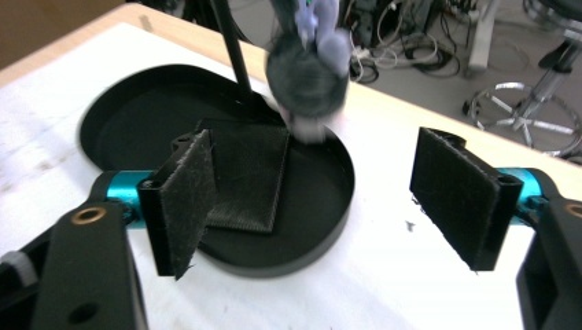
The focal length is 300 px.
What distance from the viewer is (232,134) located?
0.296 metres

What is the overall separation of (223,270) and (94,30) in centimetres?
49.8

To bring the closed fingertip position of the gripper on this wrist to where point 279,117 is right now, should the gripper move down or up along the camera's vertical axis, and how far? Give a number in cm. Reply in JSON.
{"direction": "up", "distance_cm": 5.4}

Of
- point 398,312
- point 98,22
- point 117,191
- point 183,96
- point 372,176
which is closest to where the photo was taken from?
point 117,191

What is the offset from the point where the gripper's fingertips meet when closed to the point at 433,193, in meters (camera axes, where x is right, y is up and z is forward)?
(0.041, -0.004, -0.007)

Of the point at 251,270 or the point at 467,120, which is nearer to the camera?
the point at 251,270

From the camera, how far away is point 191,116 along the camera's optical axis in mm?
339

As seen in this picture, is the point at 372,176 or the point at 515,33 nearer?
the point at 372,176

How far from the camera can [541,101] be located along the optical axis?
92.8 cm

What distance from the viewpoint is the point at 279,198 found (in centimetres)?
26.1

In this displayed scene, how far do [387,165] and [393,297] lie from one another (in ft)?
0.385

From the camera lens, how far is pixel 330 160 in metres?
0.281

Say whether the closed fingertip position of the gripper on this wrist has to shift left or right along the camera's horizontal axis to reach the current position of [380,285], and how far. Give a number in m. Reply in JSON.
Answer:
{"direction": "right", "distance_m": 0.058}

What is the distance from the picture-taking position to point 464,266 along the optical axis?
223mm

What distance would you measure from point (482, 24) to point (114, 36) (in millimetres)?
1619

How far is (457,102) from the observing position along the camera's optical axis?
1254 millimetres

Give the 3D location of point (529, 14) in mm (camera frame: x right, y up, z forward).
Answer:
(575, 361, 714)

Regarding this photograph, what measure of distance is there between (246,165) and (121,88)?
19.1 cm

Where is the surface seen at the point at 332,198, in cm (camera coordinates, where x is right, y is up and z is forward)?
(3.7, -3.0, 26.2)

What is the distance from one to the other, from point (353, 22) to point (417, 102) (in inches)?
20.04

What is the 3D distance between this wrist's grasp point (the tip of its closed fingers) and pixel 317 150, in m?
0.179

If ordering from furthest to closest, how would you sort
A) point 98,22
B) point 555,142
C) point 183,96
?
point 555,142
point 98,22
point 183,96

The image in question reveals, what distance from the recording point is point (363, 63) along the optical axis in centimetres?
145.6

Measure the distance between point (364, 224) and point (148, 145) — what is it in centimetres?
23.5

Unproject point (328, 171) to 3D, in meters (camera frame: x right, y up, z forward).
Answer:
(0.035, -0.006, 0.278)

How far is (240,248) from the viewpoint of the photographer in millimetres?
242

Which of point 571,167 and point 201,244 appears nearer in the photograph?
point 201,244
